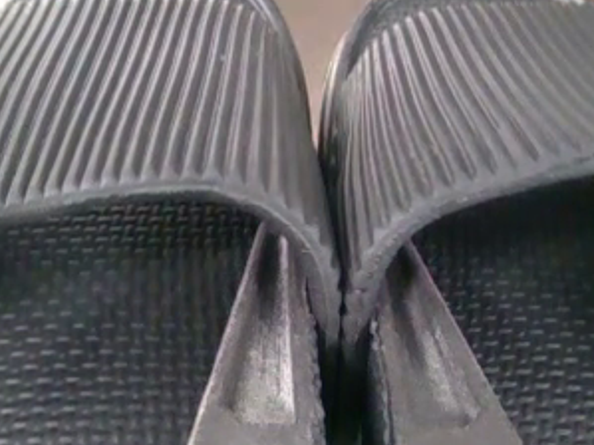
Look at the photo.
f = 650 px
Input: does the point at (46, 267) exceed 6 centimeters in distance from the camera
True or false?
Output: true
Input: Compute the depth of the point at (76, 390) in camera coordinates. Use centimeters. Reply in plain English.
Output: The estimated depth of the point at (76, 390) from the camera is 13.2 centimeters.
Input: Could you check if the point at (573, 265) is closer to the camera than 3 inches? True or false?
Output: false
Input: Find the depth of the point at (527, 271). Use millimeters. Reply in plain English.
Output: Relative to the camera, the point at (527, 271) sits at a depth of 142 millimeters.
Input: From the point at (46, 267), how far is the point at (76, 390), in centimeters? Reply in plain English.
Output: From the point at (46, 267) to the point at (76, 390) it is 3.1 centimeters.
